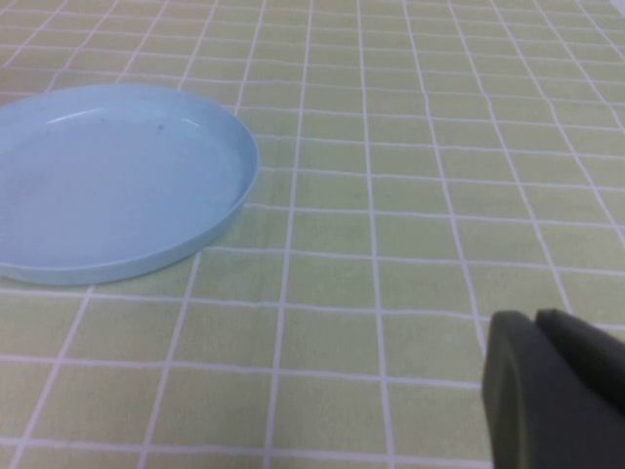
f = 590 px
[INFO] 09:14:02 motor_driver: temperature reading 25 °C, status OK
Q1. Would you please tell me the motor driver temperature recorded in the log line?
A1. The recorded motor driver temperature is 25 °C.

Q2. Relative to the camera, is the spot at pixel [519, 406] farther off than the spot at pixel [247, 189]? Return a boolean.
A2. false

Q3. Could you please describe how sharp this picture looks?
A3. The picture is slightly soft, though the main shapes and lines are still clear.

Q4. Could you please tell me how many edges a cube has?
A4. Twelve edges.

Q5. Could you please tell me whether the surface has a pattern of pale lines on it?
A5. Yes, it does.

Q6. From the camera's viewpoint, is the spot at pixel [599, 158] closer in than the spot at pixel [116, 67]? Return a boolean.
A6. true

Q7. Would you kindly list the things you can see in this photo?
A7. A light blue plate, a green gridded surface, and a dark gripper part.

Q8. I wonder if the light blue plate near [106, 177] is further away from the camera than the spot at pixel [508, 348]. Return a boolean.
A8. true

